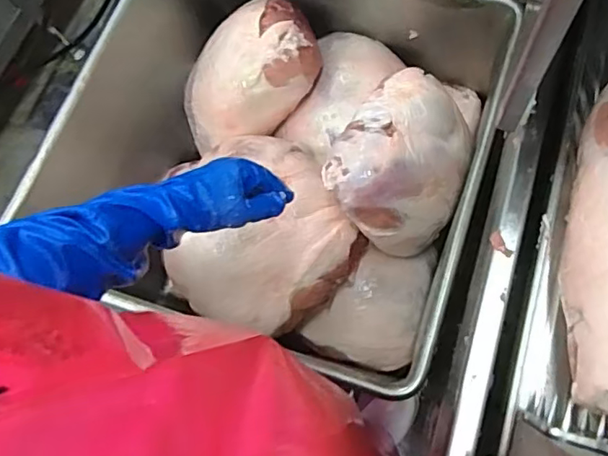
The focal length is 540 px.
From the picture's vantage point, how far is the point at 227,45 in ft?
3.369

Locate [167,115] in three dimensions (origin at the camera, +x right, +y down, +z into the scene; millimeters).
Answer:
(-280, -241, 1195)

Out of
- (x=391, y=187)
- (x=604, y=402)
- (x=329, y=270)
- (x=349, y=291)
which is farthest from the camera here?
(x=349, y=291)

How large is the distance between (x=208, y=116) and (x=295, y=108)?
0.169 metres

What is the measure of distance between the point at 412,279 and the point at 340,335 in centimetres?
17.8

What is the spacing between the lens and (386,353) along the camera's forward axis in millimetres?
1099

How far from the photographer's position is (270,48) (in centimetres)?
98.9

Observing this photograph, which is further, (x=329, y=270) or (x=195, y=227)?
(x=329, y=270)

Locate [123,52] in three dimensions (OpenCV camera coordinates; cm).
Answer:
(-34.9, -35.1, 111.7)

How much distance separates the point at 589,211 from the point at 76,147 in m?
1.034

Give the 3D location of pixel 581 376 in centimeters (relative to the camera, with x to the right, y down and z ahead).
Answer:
(19.7, 10.6, 37.4)

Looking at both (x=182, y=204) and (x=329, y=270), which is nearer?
(x=182, y=204)

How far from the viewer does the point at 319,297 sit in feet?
3.238

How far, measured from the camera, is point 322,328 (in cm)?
109.2

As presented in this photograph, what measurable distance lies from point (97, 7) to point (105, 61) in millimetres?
978

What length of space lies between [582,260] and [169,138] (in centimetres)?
98.5

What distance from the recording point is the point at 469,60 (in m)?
1.094

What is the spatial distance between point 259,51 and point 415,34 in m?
0.313

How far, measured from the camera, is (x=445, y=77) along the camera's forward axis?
3.796 feet

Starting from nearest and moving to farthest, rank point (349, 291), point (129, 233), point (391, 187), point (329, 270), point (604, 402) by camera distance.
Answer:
1. point (604, 402)
2. point (129, 233)
3. point (391, 187)
4. point (329, 270)
5. point (349, 291)

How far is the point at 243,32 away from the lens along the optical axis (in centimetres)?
101.3

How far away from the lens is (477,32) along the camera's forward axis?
3.275ft
